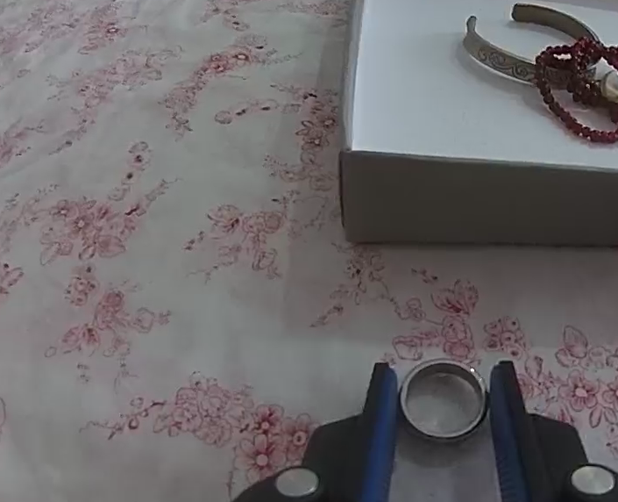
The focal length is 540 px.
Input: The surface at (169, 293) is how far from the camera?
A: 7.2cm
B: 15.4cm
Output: B: 15.4cm
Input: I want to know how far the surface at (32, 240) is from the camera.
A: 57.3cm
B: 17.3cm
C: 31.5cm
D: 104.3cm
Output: B: 17.3cm
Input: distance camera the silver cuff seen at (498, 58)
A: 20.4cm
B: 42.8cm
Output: A: 20.4cm
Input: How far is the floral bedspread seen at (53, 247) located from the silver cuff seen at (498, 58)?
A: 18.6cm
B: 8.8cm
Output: A: 18.6cm
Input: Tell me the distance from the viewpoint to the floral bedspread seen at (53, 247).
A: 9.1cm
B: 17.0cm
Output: B: 17.0cm
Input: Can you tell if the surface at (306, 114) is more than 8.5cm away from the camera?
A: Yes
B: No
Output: A: Yes
